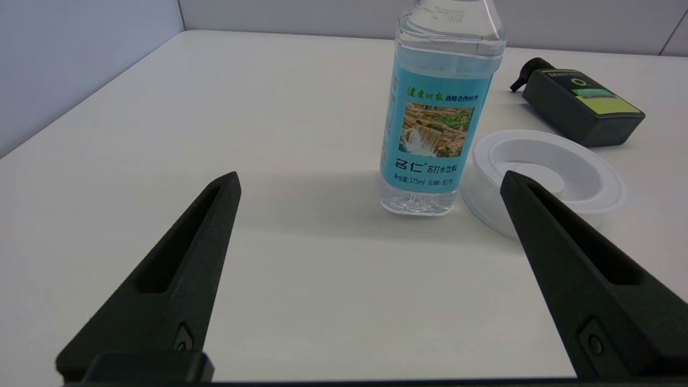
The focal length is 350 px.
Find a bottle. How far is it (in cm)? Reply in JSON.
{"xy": [450, 41], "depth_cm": 18.2}
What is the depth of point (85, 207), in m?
0.251
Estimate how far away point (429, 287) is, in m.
0.211
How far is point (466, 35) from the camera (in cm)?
18.1
